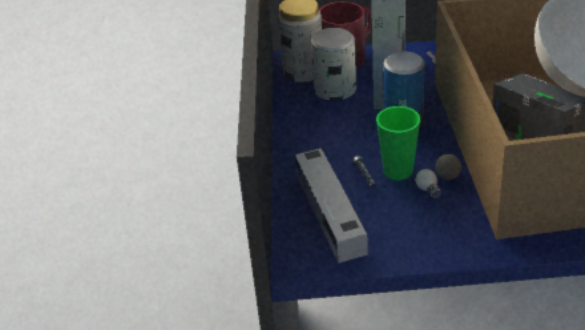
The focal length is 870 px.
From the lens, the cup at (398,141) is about 1.3 m away.
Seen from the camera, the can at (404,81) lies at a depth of 1.4 m.
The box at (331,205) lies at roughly 1.2 m from the camera.
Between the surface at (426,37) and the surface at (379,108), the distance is 0.6 m.
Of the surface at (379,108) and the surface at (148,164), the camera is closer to the surface at (379,108).
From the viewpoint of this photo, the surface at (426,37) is 2.0 m away.
